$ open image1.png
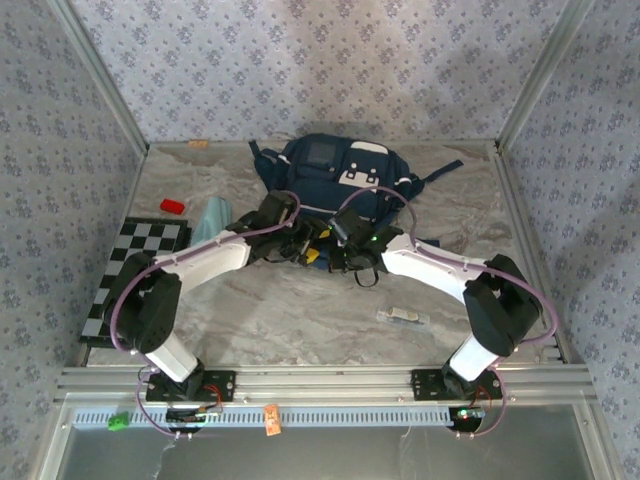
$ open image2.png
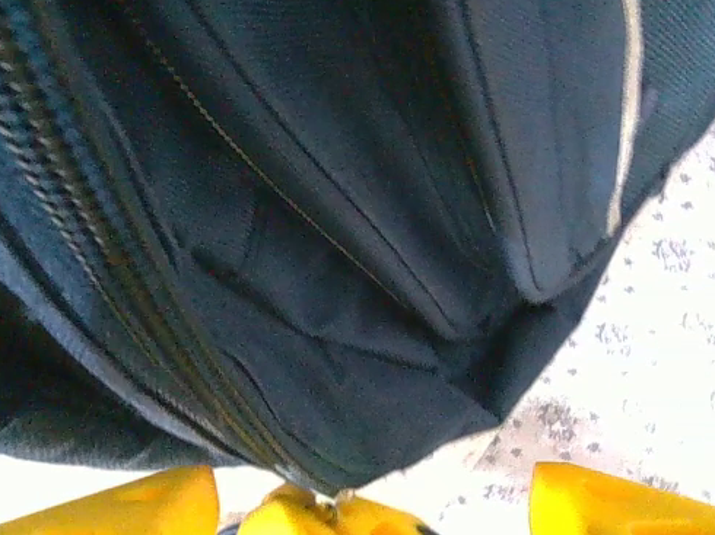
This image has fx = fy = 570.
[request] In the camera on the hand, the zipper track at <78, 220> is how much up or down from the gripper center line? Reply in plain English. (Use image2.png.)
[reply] A correction of 5.0 centimeters up.
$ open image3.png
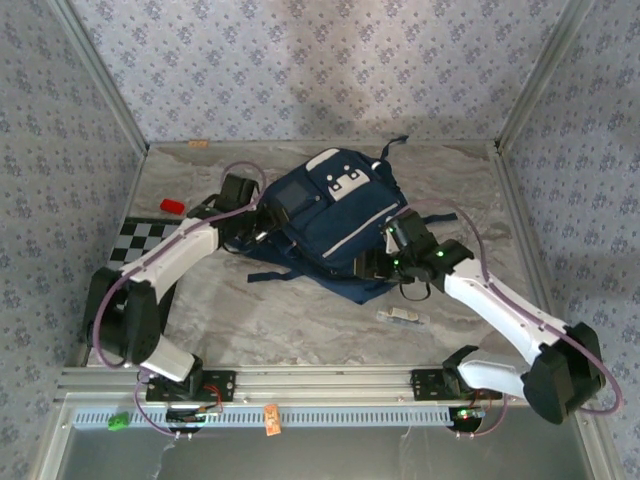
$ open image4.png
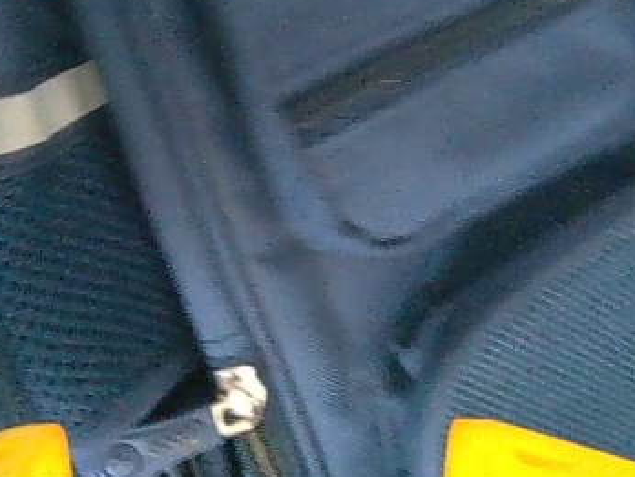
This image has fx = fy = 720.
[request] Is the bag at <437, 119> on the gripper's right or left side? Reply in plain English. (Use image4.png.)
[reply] Right, judging by the image.
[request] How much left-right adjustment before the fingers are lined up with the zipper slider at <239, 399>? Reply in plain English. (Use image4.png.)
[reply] Close to 0.3 centimeters left.
